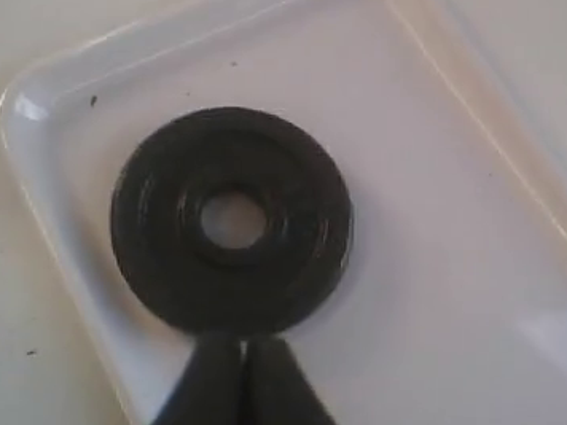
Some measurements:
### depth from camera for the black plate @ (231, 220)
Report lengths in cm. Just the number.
29.2

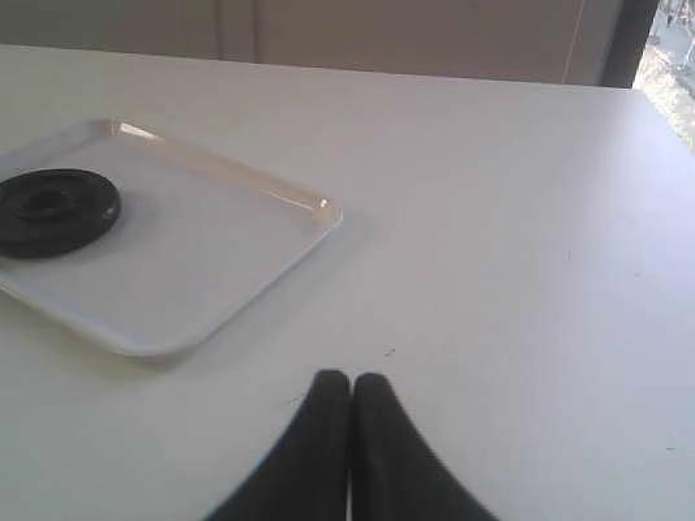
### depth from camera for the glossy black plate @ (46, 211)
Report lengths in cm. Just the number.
39.8

